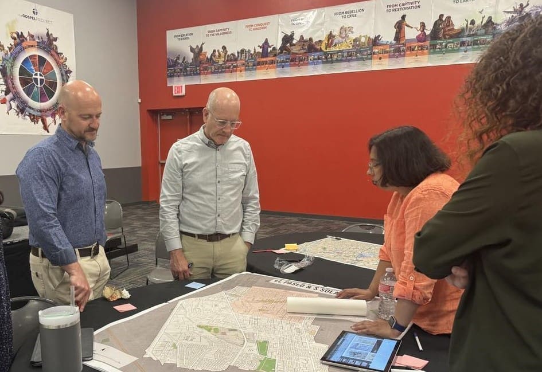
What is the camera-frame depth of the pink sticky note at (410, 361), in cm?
112.9
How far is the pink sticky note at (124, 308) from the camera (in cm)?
148.6
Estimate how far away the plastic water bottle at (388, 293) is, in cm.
149.7
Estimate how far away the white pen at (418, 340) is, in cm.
123.4
